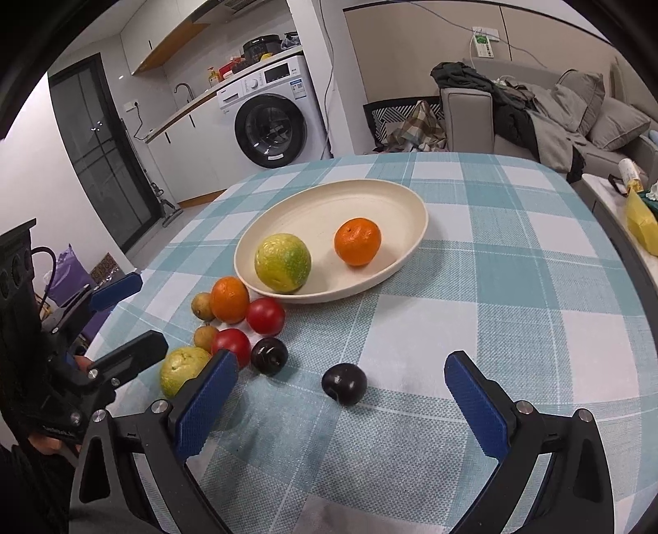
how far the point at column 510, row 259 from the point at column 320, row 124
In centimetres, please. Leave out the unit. 130.6
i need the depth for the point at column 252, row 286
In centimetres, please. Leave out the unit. 21.1
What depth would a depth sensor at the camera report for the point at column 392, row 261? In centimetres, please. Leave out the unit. 21.3
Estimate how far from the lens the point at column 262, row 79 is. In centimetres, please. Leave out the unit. 97.1
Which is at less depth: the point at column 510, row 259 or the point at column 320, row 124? point at column 510, row 259
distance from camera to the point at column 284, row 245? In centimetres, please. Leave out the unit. 18.9
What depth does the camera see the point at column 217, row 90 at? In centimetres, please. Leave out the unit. 109.9
